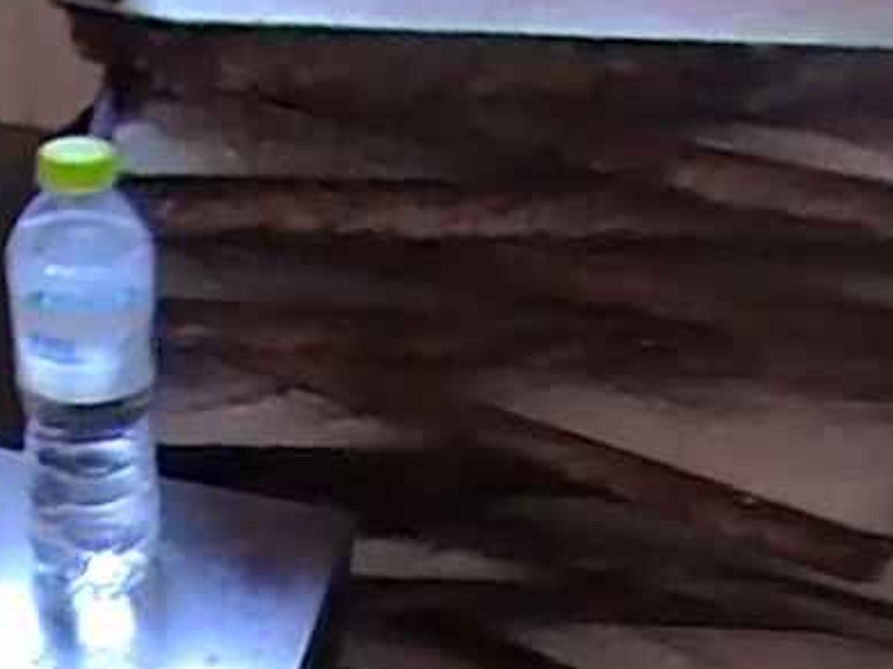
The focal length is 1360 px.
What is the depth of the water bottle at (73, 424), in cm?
62.3
